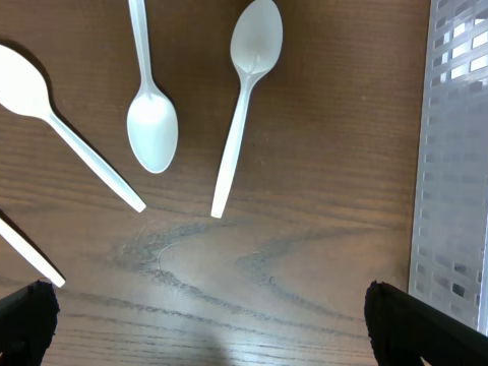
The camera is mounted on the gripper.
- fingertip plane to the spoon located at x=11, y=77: 18.3 centimetres
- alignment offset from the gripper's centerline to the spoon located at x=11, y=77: left: 14.6 centimetres and up: 3.5 centimetres
